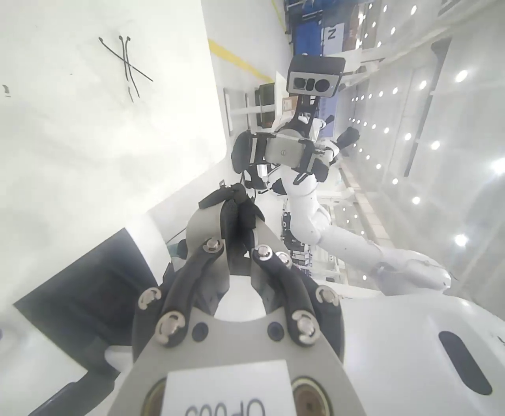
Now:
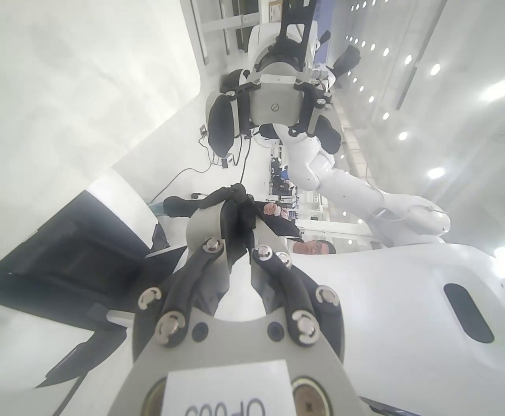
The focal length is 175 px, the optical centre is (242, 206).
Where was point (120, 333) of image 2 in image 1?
[112, 379]
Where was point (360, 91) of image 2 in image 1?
[366, 159]
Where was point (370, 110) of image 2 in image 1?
[379, 175]
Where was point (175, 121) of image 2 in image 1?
[200, 176]
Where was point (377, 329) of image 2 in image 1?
[375, 375]
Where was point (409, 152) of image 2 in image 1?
[426, 216]
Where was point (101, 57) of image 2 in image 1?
[166, 136]
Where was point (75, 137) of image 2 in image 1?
[139, 182]
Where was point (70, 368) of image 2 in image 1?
[51, 414]
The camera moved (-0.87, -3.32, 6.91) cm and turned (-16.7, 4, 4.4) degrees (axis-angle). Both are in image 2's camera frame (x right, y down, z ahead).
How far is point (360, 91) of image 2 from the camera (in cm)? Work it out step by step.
In image 1: (366, 159)
Lens distortion: small
Without the rotation = (366, 159) rotated by (16.7, -4, -4.4) degrees = (358, 91)
Parallax in x = 358 − 360 = -2 px, too small to triangulate
Depth by eye ≈ 571.9 cm
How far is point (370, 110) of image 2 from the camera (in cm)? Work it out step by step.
In image 1: (379, 175)
Lens distortion: small
Without the rotation = (379, 175) rotated by (16.7, -4, -4.4) degrees = (369, 110)
Parallax in x = 369 − 370 = -1 px, too small to triangulate
Depth by eye ≈ 571.4 cm
